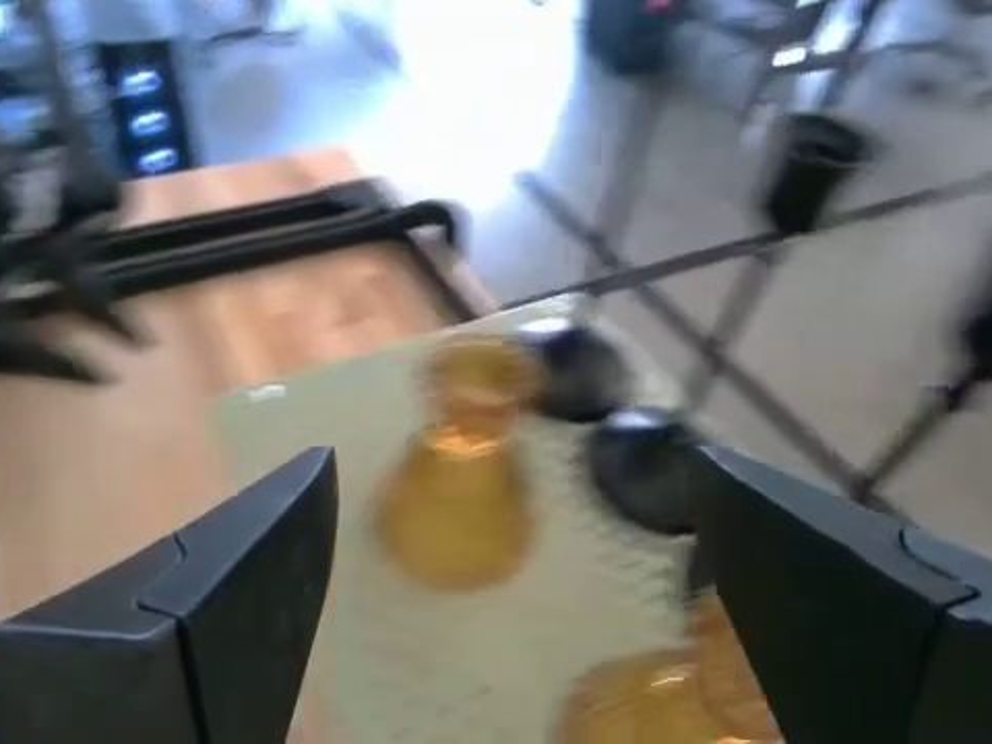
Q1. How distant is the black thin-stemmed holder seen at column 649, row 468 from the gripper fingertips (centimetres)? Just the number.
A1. 19.8

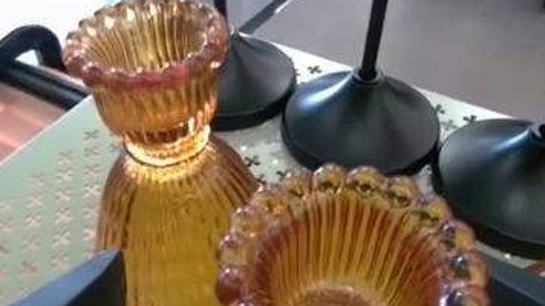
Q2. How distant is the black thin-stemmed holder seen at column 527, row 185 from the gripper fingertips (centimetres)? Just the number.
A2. 11.3

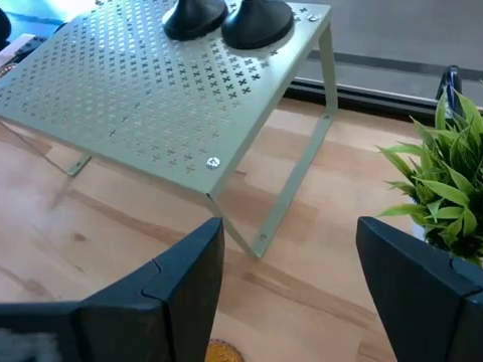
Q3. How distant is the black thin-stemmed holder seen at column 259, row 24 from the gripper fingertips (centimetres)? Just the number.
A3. 22.6

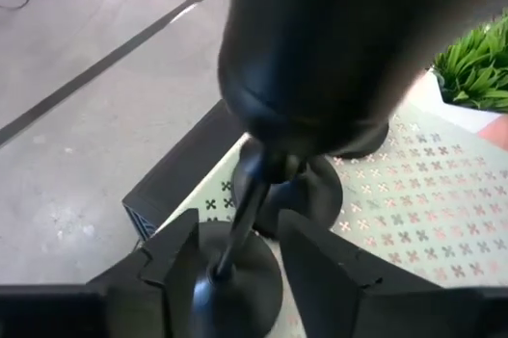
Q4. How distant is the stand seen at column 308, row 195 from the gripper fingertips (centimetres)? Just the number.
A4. 8.4

